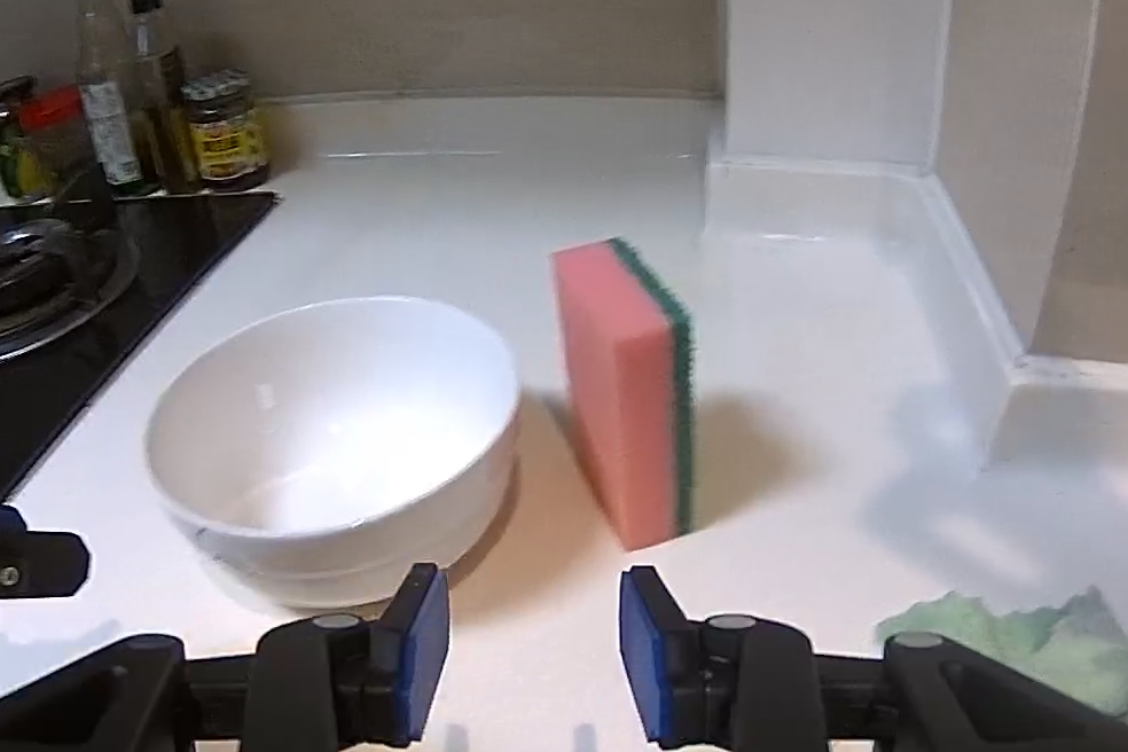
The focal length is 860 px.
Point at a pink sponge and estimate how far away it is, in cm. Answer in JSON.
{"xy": [628, 389], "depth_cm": 30.0}
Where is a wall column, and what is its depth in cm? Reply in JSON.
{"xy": [838, 72], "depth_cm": 49.9}
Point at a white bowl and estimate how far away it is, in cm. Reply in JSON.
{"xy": [336, 429], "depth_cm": 39.4}
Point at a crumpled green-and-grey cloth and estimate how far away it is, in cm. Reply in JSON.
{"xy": [1098, 670], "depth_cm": 22.5}
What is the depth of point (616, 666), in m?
0.303
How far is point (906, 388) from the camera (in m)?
0.424
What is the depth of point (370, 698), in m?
0.093
